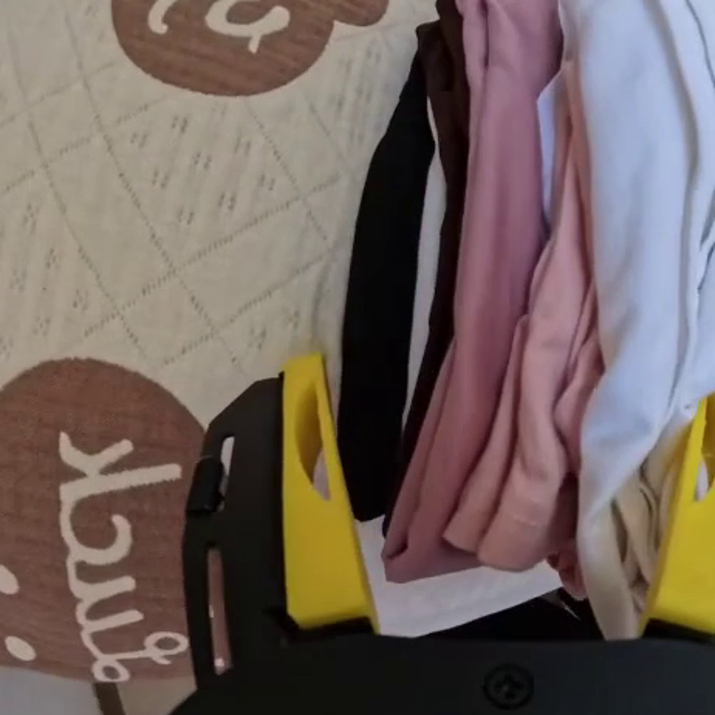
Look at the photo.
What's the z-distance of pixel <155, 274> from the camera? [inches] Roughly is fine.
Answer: around 6 inches
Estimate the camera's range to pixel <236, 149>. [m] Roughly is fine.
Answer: around 0.16 meters
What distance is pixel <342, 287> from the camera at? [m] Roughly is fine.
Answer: around 0.18 meters
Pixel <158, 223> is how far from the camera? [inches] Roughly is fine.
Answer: around 6 inches
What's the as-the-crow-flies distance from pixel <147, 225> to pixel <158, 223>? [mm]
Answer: around 4 millimeters
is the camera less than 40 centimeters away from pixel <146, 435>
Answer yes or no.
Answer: yes
